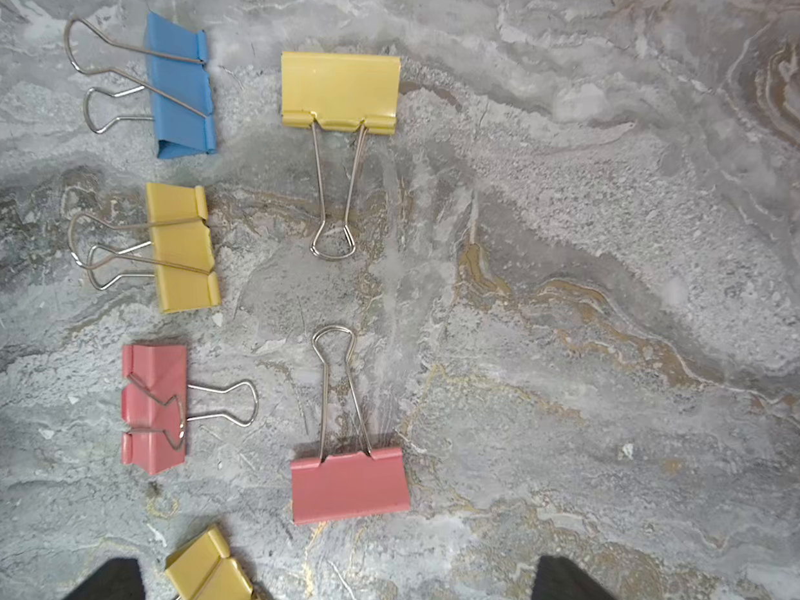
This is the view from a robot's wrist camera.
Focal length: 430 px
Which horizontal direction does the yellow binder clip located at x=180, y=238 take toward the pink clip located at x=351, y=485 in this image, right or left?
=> right
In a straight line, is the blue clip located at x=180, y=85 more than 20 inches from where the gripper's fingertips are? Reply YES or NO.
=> NO
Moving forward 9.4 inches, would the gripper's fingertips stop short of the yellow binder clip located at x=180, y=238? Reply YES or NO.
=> NO
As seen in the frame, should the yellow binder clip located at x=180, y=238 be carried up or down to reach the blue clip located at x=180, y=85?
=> up
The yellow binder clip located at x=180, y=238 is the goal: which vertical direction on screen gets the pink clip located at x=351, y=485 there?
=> up
